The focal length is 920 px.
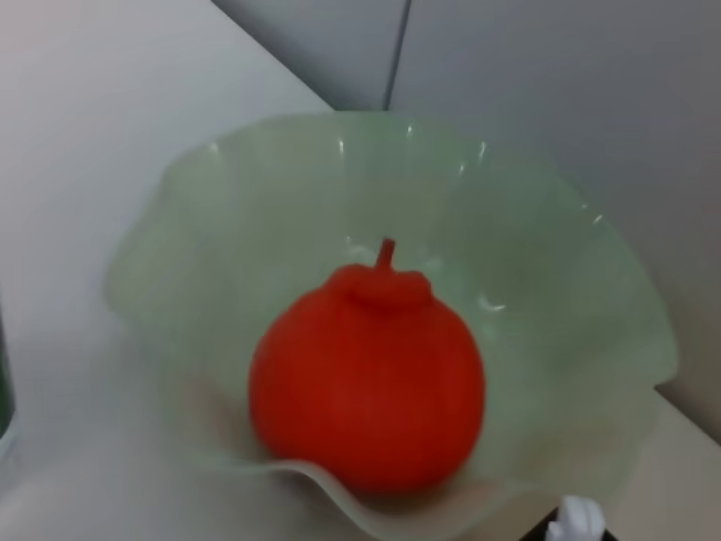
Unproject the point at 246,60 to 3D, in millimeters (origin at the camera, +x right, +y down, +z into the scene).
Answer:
(-66, -123, 549)

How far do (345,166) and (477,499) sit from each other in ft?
0.55

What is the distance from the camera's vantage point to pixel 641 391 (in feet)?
1.14

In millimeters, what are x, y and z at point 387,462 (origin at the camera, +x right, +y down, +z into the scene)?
(9, 65, 311)

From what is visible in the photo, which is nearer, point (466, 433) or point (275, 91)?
point (466, 433)

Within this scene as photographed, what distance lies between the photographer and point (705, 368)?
0.40 metres

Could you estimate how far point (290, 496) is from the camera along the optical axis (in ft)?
1.14

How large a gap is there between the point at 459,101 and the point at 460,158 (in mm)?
49

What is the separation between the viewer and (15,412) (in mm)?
355

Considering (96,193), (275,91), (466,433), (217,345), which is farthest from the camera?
(275,91)

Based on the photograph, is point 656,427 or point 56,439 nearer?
point 56,439

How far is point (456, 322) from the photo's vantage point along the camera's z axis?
0.34 metres

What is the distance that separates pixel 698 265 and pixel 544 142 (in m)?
0.09

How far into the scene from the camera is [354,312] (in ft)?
1.07

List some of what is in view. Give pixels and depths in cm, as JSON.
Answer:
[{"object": "fruit plate", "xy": [592, 304], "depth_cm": 38.9}]

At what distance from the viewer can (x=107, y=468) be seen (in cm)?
34.4

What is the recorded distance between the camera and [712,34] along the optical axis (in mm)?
345

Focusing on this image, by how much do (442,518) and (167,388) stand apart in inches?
4.82
